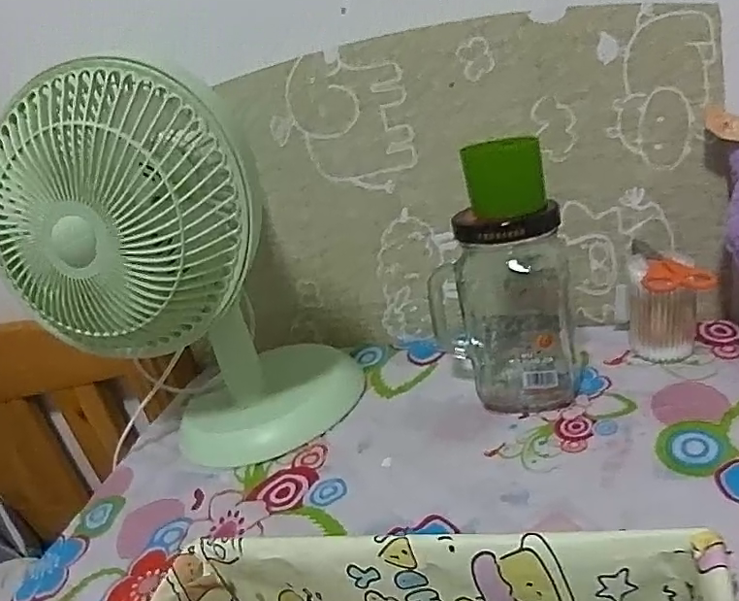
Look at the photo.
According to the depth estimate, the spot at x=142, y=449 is 513 mm from the camera.
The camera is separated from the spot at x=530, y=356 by 379 mm.
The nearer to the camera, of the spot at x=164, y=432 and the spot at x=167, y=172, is the spot at x=167, y=172.
